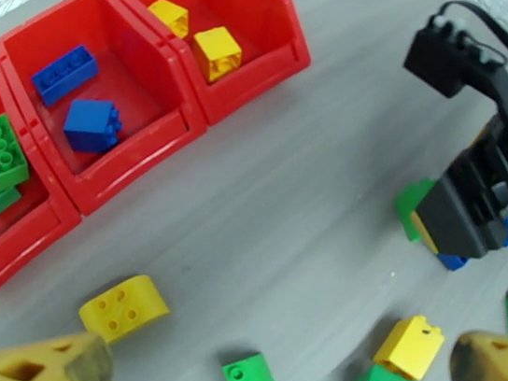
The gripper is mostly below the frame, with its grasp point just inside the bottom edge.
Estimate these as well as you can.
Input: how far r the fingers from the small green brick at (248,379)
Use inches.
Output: 6.1
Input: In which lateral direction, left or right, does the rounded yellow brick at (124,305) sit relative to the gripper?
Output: left
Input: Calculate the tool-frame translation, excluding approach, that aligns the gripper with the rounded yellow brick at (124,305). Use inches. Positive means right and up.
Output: (-4.1, -4.2)
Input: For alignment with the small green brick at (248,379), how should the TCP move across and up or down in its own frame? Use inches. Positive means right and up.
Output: (-0.7, -5.2)
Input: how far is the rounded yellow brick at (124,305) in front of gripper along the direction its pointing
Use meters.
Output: 0.117
